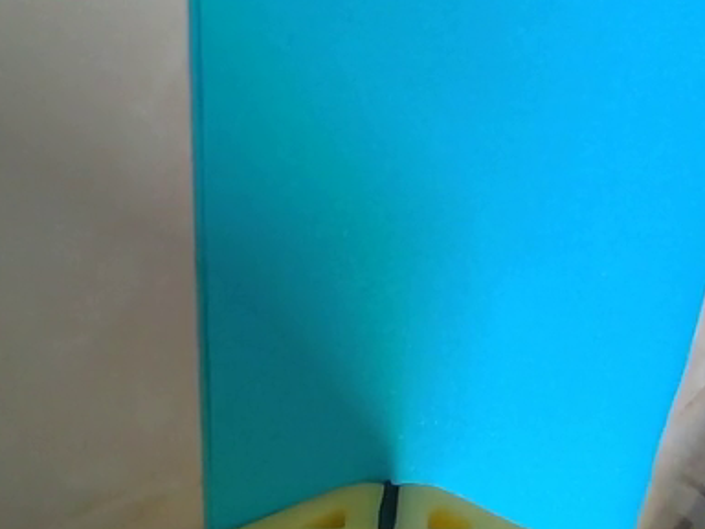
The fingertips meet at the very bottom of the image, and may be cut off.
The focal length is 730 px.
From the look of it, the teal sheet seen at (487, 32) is 7.3 cm from the camera.
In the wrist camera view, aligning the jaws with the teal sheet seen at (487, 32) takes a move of 1.0 cm right and 6.0 cm up.
